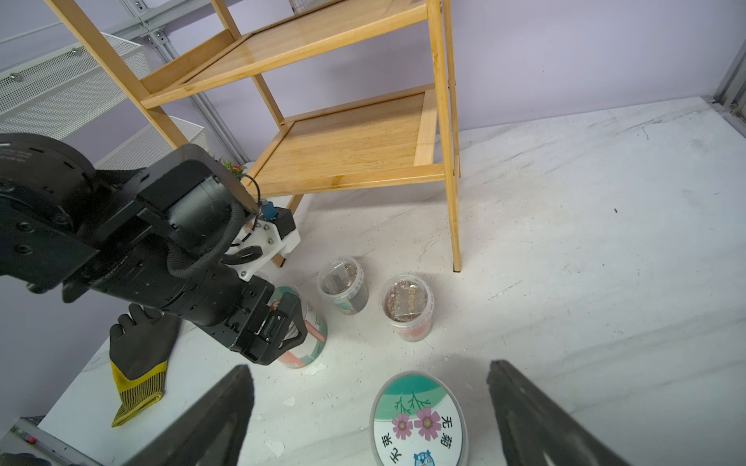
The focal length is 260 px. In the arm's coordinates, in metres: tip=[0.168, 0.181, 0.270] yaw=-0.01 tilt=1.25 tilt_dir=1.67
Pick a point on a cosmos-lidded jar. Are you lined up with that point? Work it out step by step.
Cosmos-lidded jar: pixel (420, 420)
Spot straight below the gripper: (438, 446)
Gap right in the picture ≈ -0.013 m
Gap up in the picture ≈ 0.017 m
Picture right, in the arm's axes = (cos(yaw), sin(yaw)) = (cos(-0.01), sin(-0.01)) = (1.000, -0.010)
Picture up, in the arm's axes = (-sin(yaw), cos(yaw)) = (0.010, 1.000)
Move = gap right × picture right + gap up × picture up = -0.013 × (1.000, -0.010) + 0.017 × (0.010, 1.000) = (-0.013, 0.017) m
New position = tip + move = (0.168, 0.181) + (-0.013, 0.017) = (0.155, 0.198) m
Length of the move = √((-0.013)² + 0.017²) = 0.021 m
Lined up (within 0.02 m)? 0.021 ≥ 0.02, so no
